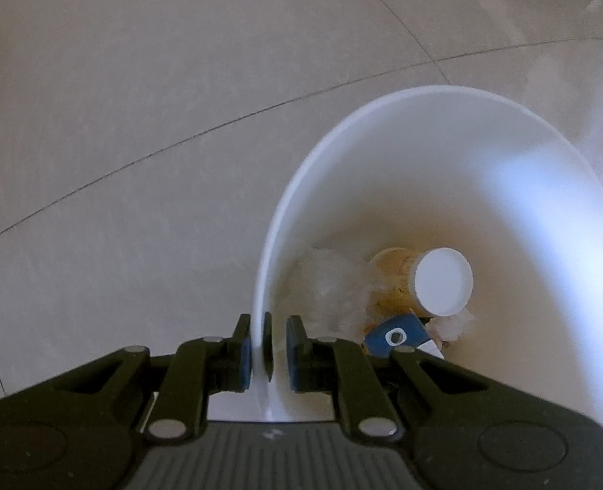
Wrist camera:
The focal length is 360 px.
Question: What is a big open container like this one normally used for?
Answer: Holding trash or other items

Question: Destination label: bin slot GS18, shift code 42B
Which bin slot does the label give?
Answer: The label gives bin slot GS18.

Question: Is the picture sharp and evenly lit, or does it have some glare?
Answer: It is reasonably clear, with soft lighting and a bluish glare on the right side.

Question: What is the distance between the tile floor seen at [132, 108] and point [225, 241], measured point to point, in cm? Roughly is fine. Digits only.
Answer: 24

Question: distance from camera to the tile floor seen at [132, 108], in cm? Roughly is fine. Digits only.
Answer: 44

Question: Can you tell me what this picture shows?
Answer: A dark two-fingered gripper is at the rim of a white round bin on a tiled floor, with a few items such as clear plastic and a blue and white object inside.

